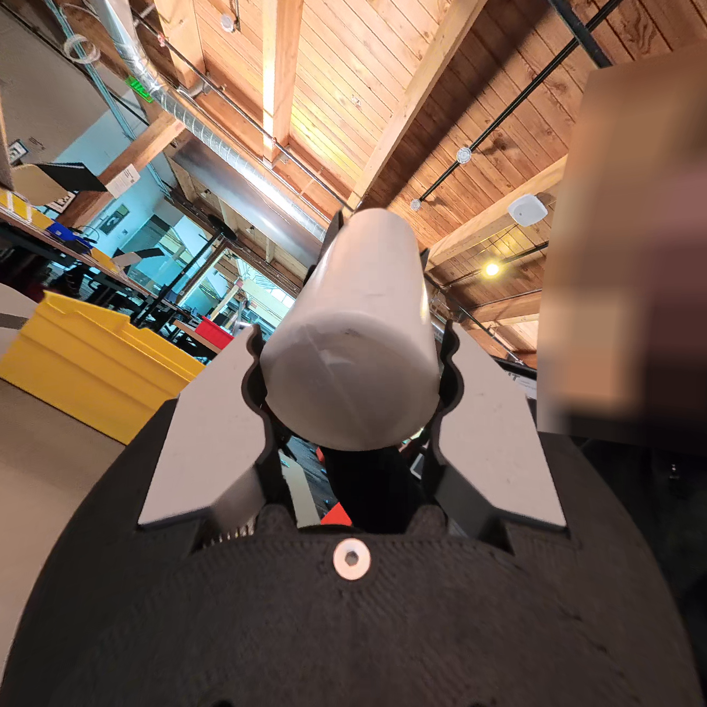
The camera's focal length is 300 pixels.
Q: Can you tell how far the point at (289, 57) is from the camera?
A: ~2.80m
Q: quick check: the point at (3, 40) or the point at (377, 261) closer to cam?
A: the point at (377, 261)
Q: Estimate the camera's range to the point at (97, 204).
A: ~3.58m
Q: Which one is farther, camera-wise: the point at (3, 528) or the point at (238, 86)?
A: the point at (238, 86)
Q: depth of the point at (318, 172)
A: ~4.17m
